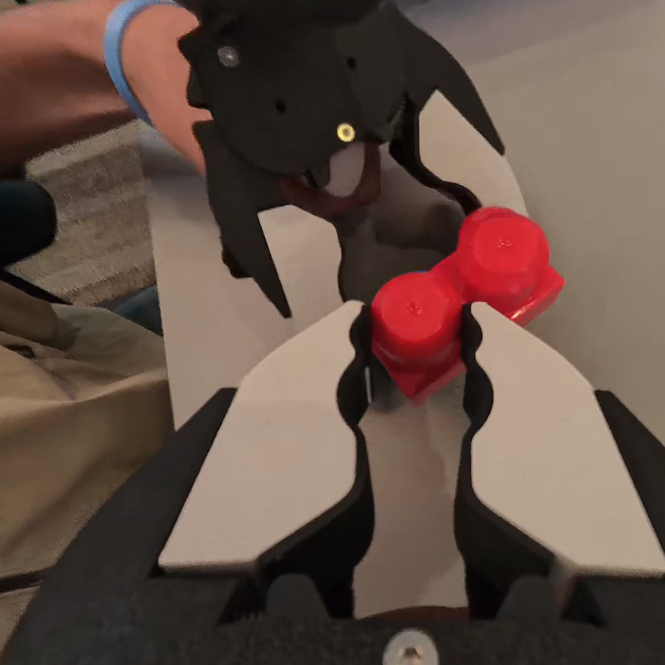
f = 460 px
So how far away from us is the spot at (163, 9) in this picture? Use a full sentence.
The spot at (163, 9) is at a depth of 217 mm.

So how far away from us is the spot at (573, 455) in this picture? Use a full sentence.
The spot at (573, 455) is at a depth of 72 mm.

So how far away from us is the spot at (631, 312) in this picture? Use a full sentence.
The spot at (631, 312) is at a depth of 194 mm.

